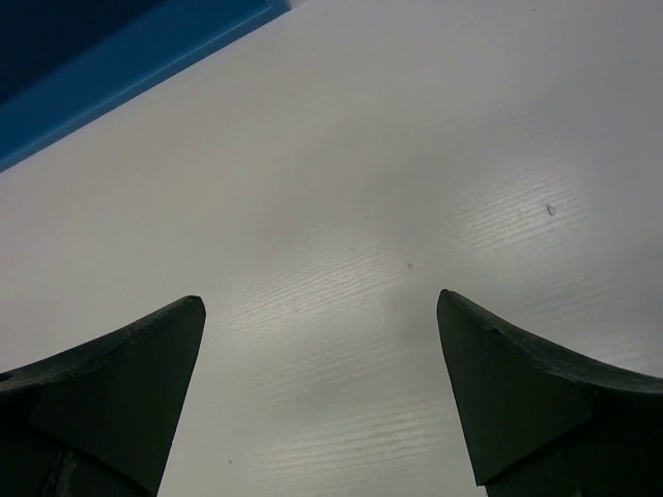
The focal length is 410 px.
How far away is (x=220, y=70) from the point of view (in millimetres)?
336

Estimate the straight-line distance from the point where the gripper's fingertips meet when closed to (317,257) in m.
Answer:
0.149

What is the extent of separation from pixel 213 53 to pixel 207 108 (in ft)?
0.155

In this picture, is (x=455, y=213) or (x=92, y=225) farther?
(x=92, y=225)

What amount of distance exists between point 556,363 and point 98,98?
417 millimetres

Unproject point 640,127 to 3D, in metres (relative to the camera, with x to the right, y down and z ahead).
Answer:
(0.179, -0.072, 0.236)

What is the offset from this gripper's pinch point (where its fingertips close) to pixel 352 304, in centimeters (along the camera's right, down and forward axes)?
(1.9, 1.8, 13.6)

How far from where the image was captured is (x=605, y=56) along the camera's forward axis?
24.4 centimetres

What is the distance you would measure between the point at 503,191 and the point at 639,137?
0.079 m

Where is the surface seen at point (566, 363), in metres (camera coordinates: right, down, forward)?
(0.047, 0.022, 0.081)

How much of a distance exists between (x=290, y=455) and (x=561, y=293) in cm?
21.3

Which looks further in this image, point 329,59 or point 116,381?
point 329,59

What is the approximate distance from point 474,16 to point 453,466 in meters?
0.294

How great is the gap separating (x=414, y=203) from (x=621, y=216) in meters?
0.120

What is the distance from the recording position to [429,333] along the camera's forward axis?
0.877ft

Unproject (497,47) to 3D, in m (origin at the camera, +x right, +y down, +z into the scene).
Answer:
(0.107, -0.134, 0.265)

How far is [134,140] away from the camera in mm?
362

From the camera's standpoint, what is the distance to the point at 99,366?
3.33 inches

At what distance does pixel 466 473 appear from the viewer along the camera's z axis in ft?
0.833

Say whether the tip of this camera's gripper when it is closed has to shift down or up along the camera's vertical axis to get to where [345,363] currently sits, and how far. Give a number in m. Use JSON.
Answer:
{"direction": "down", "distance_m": 0.059}

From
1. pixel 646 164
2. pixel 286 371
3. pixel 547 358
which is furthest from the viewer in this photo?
pixel 286 371

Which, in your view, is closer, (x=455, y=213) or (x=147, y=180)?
(x=455, y=213)

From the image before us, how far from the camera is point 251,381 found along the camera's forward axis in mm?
307

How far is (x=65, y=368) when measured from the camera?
82mm

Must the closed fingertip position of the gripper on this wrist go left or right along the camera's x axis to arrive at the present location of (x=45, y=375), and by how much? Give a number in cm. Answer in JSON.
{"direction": "left", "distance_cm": 5.0}

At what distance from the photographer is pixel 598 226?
239 mm

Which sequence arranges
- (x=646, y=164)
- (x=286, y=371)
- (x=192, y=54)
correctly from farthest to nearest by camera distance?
(x=192, y=54), (x=286, y=371), (x=646, y=164)
